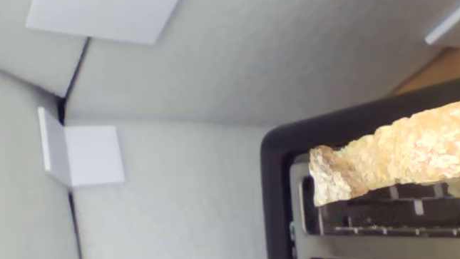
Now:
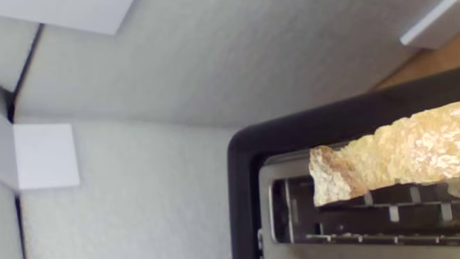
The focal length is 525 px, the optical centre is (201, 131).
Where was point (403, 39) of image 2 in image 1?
[427, 39]
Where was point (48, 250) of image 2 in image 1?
[99, 241]
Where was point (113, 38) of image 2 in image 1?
[152, 47]
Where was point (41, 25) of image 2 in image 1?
[88, 38]
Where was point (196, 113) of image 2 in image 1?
[230, 113]
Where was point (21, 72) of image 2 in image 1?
[70, 80]
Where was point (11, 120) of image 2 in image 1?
[62, 123]
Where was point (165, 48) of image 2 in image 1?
[200, 55]
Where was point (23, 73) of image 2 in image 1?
[73, 80]
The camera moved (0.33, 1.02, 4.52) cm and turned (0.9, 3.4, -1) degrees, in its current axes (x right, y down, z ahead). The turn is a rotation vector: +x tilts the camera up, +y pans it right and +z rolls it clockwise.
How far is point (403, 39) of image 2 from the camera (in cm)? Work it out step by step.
Same point in image 1: (427, 39)
Lens distortion: small
Corrected for the turn = (427, 39) rotated by (-0.9, -3.4, 1) degrees = (392, 53)
Disparity in y = 53 - 39 = 14 px
Pixels from centre = 53 - 131 = -78 px
Depth = (focal length · move down - pixels from centre · move ahead) / disparity = (525 · 1.02 - (-78) · 4.52) / 14 = (535.5 - (-352.56)) / 14 = 888.06 / 14 = 63.4 cm
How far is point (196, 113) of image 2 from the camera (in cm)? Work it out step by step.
Same point in image 1: (230, 113)
Lens distortion: small
Corrected for the turn = (230, 113) rotated by (-0.9, -3.4, 1) degrees = (199, 122)
Disparity in y = 122 - 113 = 9 px, too small to triangulate
Depth by eye ≈ 68.2 cm
